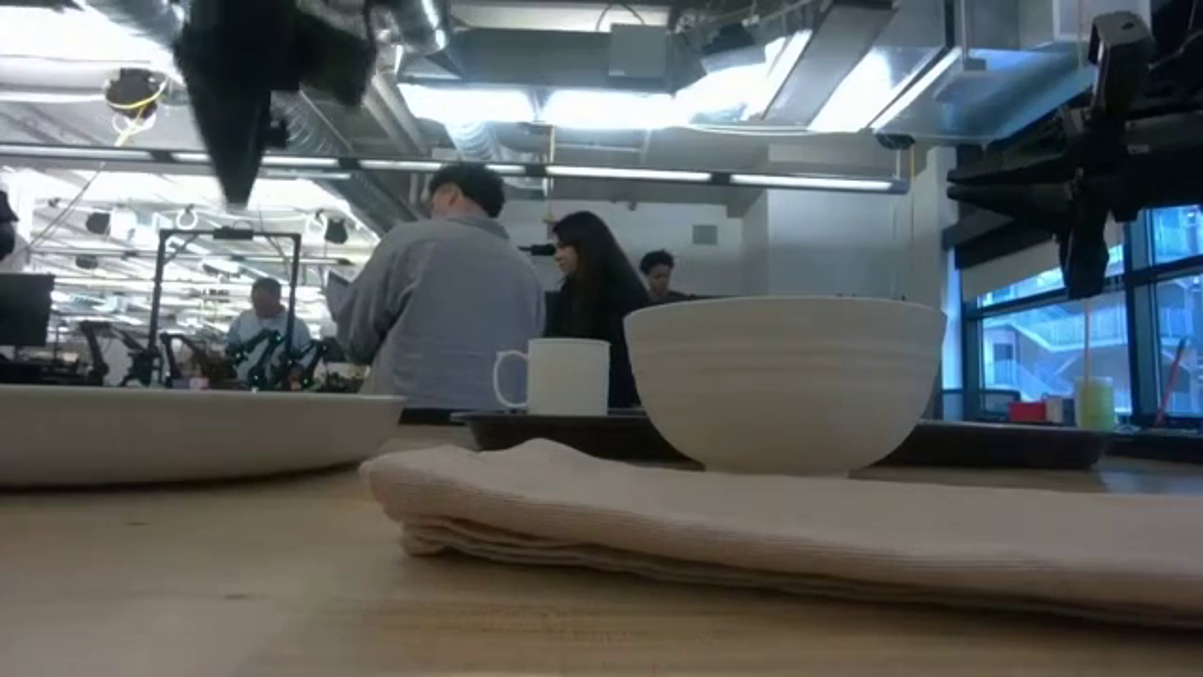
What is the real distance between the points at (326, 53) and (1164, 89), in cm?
54.8
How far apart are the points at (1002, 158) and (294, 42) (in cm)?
48.2
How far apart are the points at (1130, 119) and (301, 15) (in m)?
0.544
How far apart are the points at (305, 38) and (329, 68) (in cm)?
2.2
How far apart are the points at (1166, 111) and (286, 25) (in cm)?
53.6
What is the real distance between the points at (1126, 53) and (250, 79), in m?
0.498
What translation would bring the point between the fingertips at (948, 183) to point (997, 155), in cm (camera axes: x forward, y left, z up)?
-2.2, -2.1, 1.4
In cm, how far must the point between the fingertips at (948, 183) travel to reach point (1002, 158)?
3.7
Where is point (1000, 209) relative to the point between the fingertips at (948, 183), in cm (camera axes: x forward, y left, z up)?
-1.8, -2.7, -2.3
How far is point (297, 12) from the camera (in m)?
0.408
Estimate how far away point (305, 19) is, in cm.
40.7
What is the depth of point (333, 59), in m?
0.411
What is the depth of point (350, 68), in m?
0.415
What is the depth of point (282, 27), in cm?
34.7
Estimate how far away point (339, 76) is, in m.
0.424
